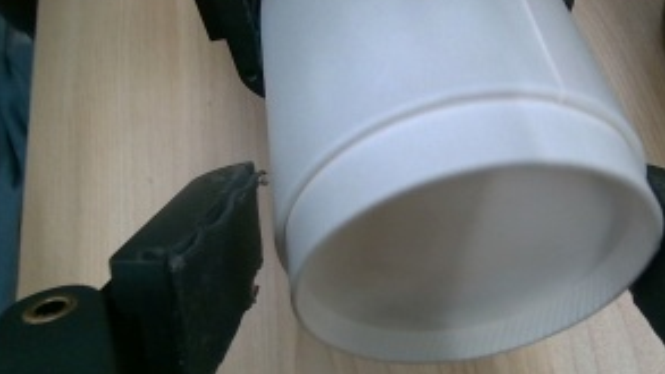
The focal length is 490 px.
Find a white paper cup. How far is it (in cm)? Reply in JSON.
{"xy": [468, 211], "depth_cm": 6.7}
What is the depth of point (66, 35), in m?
0.25
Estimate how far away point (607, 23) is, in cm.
21.1
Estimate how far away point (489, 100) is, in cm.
6.4
